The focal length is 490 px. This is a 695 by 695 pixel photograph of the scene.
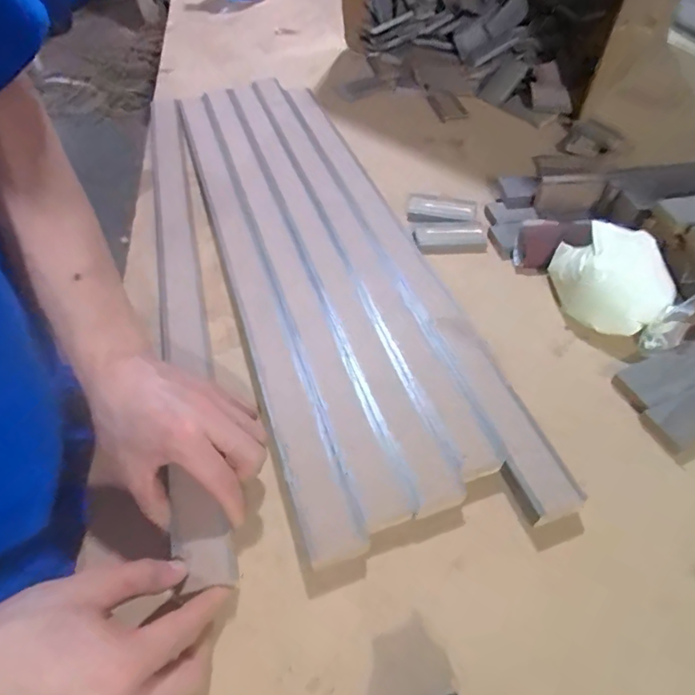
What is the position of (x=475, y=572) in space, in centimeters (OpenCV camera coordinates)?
(9.2, 16.2, 35.6)

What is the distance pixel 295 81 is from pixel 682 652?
83.5cm

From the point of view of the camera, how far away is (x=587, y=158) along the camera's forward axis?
0.673 metres

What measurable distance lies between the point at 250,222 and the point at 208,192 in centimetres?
8.6

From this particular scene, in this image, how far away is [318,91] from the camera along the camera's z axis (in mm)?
774

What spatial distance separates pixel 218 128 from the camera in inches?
27.55

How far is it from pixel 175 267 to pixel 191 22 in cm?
79.7

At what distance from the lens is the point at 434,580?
352mm

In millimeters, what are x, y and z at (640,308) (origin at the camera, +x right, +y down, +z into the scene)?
(275, -37, 464)

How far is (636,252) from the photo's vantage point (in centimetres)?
47.8

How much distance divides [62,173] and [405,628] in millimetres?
392

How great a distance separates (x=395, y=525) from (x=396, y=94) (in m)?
0.686

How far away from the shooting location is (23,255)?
332mm

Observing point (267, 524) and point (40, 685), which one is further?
point (267, 524)

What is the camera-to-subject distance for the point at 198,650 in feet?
0.971

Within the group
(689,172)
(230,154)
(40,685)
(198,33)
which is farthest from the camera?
(198,33)

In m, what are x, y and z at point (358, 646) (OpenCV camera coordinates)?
(0.007, 0.198, 0.326)

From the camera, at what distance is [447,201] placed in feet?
2.029

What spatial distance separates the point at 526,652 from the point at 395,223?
0.430m

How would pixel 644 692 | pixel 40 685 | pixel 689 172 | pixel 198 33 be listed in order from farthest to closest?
pixel 198 33 → pixel 689 172 → pixel 644 692 → pixel 40 685

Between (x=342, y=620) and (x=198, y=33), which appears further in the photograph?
(x=198, y=33)

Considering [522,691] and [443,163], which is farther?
[443,163]

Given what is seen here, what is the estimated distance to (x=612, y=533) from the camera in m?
0.366
